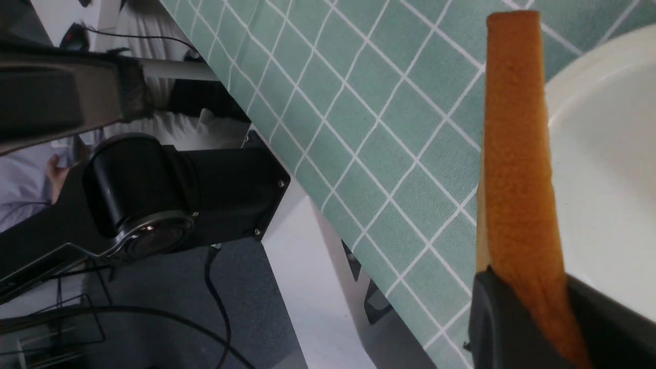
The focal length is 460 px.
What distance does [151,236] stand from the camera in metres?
0.386

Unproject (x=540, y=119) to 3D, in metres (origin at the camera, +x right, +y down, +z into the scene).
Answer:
(0.045, -0.016, 0.104)

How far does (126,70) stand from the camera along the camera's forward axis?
0.599ft

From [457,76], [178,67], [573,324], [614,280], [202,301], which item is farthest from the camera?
[202,301]

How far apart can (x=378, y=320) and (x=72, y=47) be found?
2.799 ft

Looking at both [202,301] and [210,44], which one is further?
[202,301]

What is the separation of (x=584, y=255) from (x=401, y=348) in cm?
36.1

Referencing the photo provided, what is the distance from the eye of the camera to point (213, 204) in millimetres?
423

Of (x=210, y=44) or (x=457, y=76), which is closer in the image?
(x=457, y=76)

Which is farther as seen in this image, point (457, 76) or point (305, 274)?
point (305, 274)

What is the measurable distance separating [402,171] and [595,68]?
0.149 meters

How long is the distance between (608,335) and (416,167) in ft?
0.870

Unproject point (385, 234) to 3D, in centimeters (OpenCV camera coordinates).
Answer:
(3.8, 3.4, 37.0)

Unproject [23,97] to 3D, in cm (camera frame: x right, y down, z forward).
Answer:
(-11.9, -3.6, 17.6)

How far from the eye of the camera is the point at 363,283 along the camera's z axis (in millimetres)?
525

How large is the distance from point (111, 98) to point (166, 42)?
1105 mm

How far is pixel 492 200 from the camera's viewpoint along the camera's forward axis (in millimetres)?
99

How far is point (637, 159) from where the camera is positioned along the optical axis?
0.222 metres

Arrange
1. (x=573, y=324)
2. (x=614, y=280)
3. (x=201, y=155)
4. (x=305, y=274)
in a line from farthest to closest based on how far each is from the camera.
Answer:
(x=305, y=274) > (x=201, y=155) > (x=614, y=280) > (x=573, y=324)

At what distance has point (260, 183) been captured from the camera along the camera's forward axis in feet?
1.504

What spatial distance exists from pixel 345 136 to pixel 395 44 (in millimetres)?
86

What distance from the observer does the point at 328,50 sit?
399 mm

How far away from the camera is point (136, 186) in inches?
15.09
